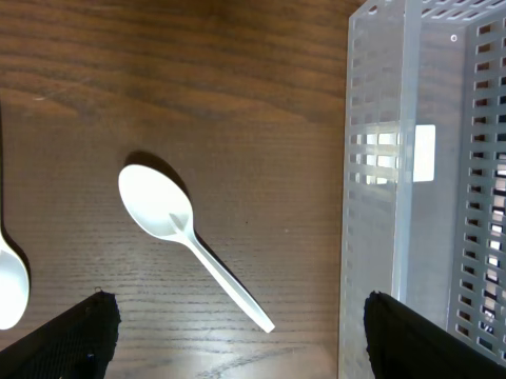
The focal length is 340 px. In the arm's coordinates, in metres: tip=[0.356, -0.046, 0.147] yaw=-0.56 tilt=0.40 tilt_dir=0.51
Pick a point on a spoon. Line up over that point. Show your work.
Spoon: pixel (156, 201)
Going straight down, the gripper lands at: (193, 215)
Offset right in the picture ≈ -0.025 m
Offset up in the picture ≈ 0.010 m
Picture right, in the arm's axes = (cos(yaw), sin(yaw)) = (cos(-0.56), sin(-0.56)) = (0.847, -0.531)
Picture up, in the arm's axes = (-sin(yaw), cos(yaw)) = (0.531, 0.847)
Move = offset right · picture right + offset up · picture up = -0.025 · (0.847, -0.531) + 0.010 · (0.531, 0.847) = (-0.016, 0.022) m
New position = tip + move = (0.356, -0.046) + (-0.016, 0.022) = (0.340, -0.024) m
Distance to move = √((-0.016)² + 0.022²) = 0.027 m
Lined up before the move (within 0.02 m)? 0.027 ≥ 0.02, so no
